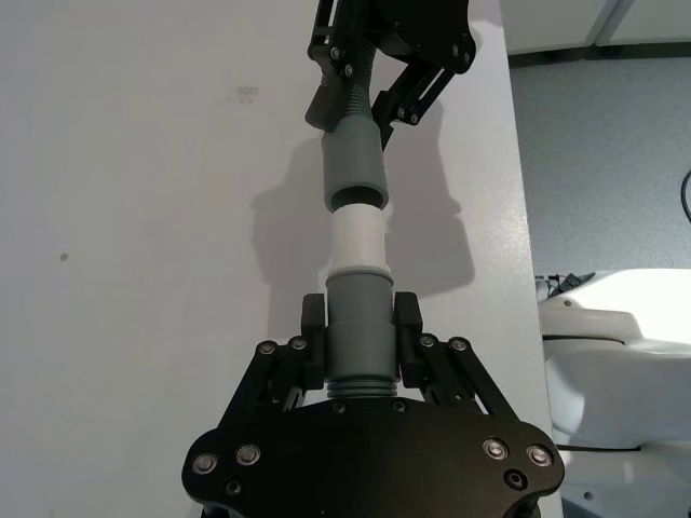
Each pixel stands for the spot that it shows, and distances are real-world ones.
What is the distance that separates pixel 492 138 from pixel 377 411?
274mm

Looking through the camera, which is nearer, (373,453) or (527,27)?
(373,453)

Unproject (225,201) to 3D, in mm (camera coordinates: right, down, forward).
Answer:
(-86, -43, 306)

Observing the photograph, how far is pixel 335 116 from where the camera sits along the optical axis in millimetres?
185

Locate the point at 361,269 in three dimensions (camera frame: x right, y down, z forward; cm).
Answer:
(0.6, 0.3, 16.6)

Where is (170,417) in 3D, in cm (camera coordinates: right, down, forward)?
(-10.2, 9.2, 24.8)

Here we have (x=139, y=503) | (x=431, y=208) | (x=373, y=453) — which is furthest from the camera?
(x=431, y=208)

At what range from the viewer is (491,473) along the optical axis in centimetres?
10.0

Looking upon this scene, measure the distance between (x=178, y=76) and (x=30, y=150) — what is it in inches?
4.94

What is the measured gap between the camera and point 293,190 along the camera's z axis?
1.035 ft

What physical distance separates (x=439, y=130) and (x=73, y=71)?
0.996ft

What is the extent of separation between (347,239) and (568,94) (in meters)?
1.261

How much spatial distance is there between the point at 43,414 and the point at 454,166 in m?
0.313

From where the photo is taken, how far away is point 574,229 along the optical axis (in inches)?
39.43

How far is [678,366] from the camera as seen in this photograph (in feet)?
1.845

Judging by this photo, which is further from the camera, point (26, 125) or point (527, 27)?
point (527, 27)

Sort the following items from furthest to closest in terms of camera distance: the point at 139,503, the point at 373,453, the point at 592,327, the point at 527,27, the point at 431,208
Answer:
the point at 527,27 > the point at 592,327 > the point at 431,208 > the point at 139,503 > the point at 373,453

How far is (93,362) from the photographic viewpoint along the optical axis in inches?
10.15

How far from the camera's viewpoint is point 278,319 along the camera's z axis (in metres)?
0.272

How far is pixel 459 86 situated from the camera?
1.156 feet

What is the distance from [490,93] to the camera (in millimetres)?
348

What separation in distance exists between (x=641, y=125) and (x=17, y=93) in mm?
1349
